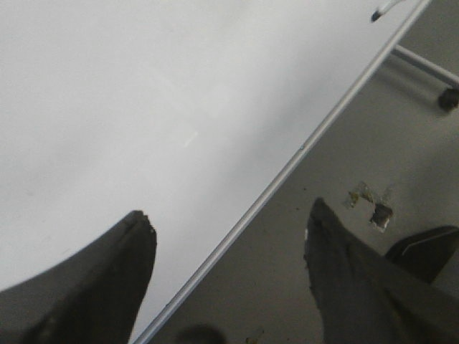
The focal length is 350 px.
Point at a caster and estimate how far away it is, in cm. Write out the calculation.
Location: (448, 97)
Endpoints: (448, 88), (448, 112)
Size in the image = 112 - 88 = 24 px
Actual size ≈ 8.1 cm
Depth = focal length * actual size / size in the image = 350 * 8.1 / 24 = 118.1 cm
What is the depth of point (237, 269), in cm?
111.0
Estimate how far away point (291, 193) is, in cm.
115.3
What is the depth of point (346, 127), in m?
1.188
